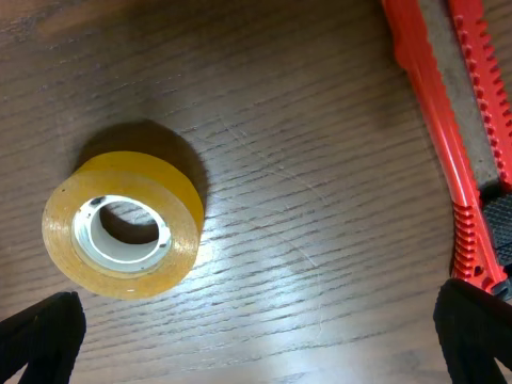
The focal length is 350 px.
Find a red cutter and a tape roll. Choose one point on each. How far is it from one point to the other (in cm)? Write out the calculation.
Red cutter: pixel (501, 252), depth ≈ 13.3 cm
Tape roll: pixel (120, 270), depth ≈ 13.2 cm
Offset across the image ≈ 14.8 cm
Depth offset = 13.3 - 13.2 = 0.1 cm
Straight-line distance = √(offset across the image² + depth offset²) = √(14.8² + 0.1²) = 14.8 cm
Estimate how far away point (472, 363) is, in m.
0.082
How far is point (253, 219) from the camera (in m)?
0.141
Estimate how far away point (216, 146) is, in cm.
12.9
